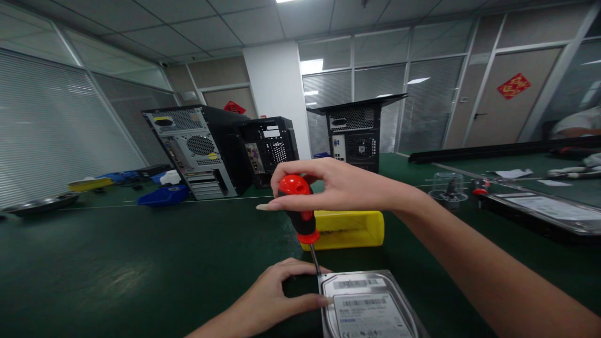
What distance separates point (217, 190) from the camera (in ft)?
1.846

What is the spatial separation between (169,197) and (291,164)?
66.1 cm

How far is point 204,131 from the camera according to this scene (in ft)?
1.528

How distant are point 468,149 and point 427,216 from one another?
3.414 ft

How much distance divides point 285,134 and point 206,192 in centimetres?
42.5

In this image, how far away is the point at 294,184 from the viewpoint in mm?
132

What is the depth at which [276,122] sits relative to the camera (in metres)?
0.502

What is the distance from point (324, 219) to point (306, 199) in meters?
0.227

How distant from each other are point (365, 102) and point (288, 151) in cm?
32.1

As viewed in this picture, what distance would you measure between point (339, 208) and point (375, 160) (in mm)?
457

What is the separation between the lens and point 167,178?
2.843 feet

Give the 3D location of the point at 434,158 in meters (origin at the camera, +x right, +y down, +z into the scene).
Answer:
(0.689, -0.071, 0.774)

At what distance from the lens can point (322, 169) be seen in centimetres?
12.4

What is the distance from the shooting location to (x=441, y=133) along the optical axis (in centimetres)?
357.8

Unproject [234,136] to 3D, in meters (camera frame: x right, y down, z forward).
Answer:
(-0.255, -0.154, 0.539)

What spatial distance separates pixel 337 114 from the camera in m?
0.484

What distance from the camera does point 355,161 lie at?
0.535 metres

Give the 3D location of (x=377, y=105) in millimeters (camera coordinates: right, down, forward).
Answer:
(222, -251, 442)
